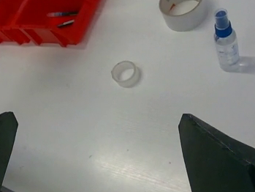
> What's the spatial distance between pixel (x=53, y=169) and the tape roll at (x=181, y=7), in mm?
~413 mm.
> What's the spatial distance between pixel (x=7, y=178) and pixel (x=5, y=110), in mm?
~168 mm.
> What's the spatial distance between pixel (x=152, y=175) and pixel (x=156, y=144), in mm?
~51 mm.
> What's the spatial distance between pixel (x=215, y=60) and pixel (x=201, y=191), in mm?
~423 mm.
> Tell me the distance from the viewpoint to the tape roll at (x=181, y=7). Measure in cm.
~59.3 cm.
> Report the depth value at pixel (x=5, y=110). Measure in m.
~0.663 m.
